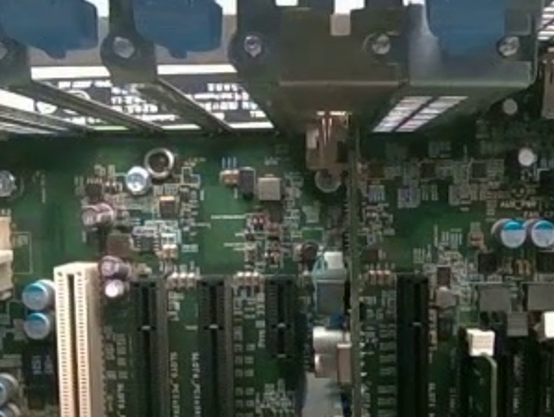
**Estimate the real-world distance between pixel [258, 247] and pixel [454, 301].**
about 6.4 cm

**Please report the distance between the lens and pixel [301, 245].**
about 22.8 cm

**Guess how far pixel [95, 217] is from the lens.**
about 23.0 cm

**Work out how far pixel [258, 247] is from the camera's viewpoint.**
about 22.8 cm

